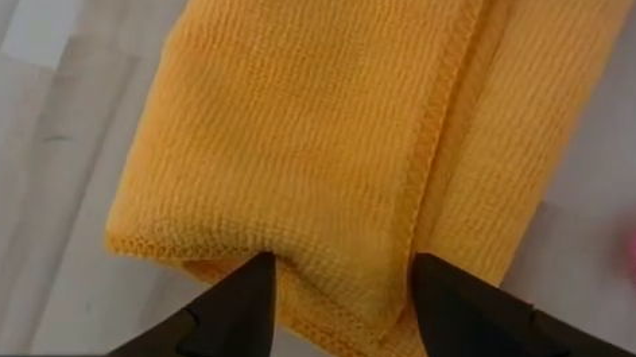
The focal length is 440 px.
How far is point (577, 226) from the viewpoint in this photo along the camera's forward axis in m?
0.123

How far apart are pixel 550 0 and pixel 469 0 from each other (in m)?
0.022

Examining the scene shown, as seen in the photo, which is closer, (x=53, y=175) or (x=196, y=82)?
(x=196, y=82)

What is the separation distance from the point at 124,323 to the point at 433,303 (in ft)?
0.315

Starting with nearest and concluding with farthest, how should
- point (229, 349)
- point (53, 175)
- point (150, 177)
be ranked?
point (229, 349) → point (150, 177) → point (53, 175)

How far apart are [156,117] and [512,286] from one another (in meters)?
0.107

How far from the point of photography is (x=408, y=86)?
117 millimetres

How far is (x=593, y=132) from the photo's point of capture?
125 millimetres

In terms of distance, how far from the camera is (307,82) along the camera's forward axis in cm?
11.7

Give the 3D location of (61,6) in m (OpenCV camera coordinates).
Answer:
(-0.086, -0.057, 0.146)

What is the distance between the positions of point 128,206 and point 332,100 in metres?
0.058

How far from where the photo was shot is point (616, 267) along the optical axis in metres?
0.121

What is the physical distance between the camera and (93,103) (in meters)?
0.141

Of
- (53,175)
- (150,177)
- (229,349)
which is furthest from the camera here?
(53,175)

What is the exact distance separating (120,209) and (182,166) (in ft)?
0.065

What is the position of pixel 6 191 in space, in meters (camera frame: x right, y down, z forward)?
(-0.103, 0.004, 0.141)

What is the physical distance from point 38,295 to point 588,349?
0.489 ft

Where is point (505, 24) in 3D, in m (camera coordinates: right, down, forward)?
(0.052, -0.042, 0.122)

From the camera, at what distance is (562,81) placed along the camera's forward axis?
0.115 metres

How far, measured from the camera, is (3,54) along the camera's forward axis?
0.481 feet

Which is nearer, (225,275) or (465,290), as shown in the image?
(465,290)

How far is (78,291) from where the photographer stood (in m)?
0.135

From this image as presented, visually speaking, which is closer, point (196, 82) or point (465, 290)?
point (465, 290)
